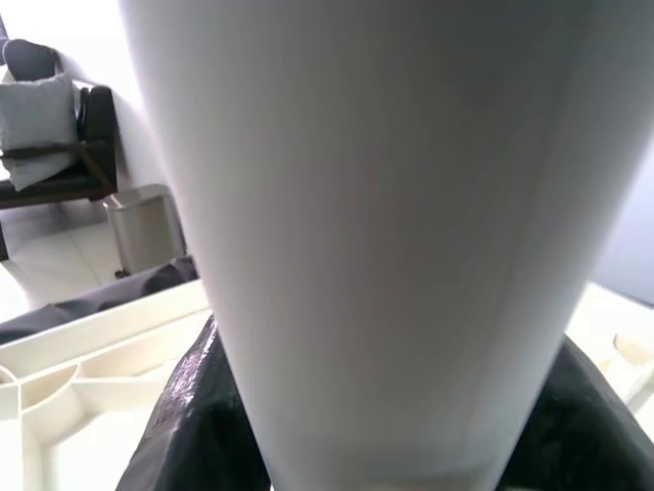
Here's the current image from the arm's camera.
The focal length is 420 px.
Seen from the camera, the point at (337,322) lies at a depth of 4.9cm.
The direct distance between the point at (251,303) and the point at (276,219) works out to 1.3cm.
The distance between the lens and the point at (251,303) is 5.2cm.
The distance between the lens and the point at (559,455) is 6.1cm.
Behind the point at (500,141), at a greater camera distance, sits the point at (489,474), by 2.2cm.
